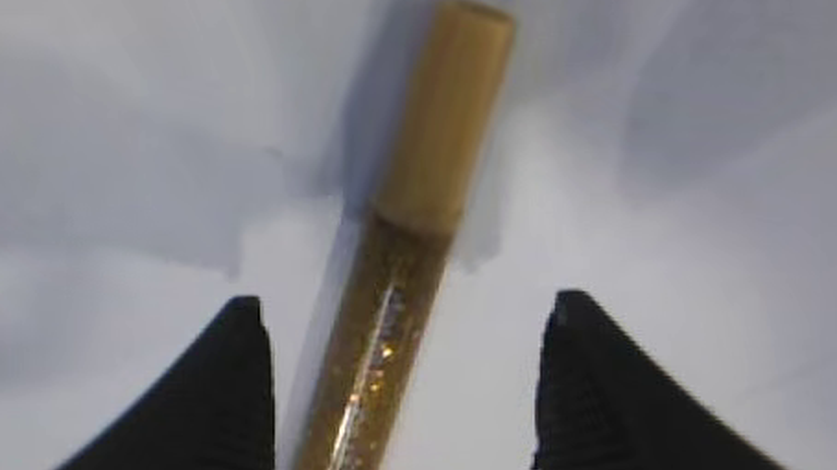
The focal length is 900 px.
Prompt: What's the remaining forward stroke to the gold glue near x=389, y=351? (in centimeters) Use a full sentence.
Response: Along the tool axis, the gold glue near x=389, y=351 sits beyond the tool tip by 1.5cm.

